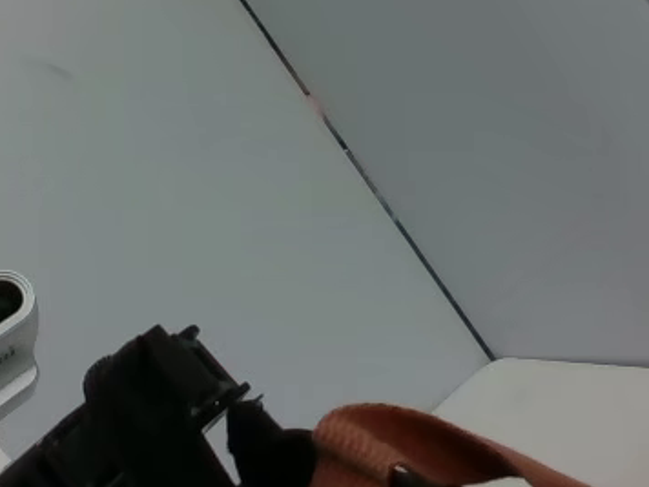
- Which one is closer to the lens, the spot at (494,320) or the spot at (418,26), in this image?
A: the spot at (494,320)
B: the spot at (418,26)
- B
- Let me know the depth of the spot at (10,157).
A: 59 centimeters
B: 92 centimeters
- B
- what is distance of the spot at (90,53) to the camera
A: 95 centimeters
B: 169 centimeters
C: 30 centimeters
D: 53 centimeters
- A
- Is the spot at (226,363) at less than 200 centimeters from the camera?
A: No
B: Yes
- B
